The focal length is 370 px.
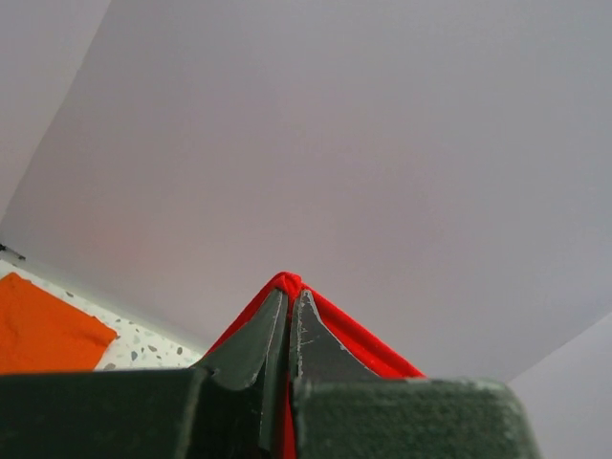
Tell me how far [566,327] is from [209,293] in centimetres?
84.5

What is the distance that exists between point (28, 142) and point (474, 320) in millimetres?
944

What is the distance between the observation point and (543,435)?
2.818ft

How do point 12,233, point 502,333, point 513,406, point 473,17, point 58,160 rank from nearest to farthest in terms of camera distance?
point 513,406, point 473,17, point 58,160, point 12,233, point 502,333

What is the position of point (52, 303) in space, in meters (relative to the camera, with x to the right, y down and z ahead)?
(-0.470, 0.128, 0.666)

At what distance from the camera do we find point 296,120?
62.8 cm

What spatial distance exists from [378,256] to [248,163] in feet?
1.051

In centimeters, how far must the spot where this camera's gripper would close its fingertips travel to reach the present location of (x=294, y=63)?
52.5

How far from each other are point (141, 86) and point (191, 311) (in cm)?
46.5

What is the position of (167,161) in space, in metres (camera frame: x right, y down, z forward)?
(-0.254, -0.126, 0.652)

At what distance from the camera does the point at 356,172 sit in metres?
0.676

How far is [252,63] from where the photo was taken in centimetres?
58.3

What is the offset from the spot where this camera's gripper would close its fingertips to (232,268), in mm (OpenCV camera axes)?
(-155, 49, 618)

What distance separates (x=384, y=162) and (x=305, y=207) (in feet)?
0.552

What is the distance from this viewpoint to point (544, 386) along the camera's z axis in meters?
0.914

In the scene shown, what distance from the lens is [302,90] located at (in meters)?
0.605

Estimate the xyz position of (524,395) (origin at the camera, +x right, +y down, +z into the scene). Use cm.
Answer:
(54.2, 41.5, 94.1)

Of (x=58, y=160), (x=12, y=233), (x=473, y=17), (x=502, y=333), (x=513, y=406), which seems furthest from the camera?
(x=502, y=333)

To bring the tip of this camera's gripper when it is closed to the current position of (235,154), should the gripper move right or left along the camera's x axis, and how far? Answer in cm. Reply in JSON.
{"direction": "left", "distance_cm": 12.6}

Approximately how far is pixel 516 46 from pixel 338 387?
0.707 meters

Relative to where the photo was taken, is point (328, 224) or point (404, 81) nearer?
point (404, 81)

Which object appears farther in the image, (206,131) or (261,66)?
(206,131)

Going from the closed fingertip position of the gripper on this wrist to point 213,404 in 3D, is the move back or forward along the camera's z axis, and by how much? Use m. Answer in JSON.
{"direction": "back", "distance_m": 0.107}

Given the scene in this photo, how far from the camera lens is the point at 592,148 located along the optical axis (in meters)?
0.670

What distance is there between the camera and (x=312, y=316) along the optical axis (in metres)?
0.108

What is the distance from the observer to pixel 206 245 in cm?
73.8

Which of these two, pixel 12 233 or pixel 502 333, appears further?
pixel 502 333
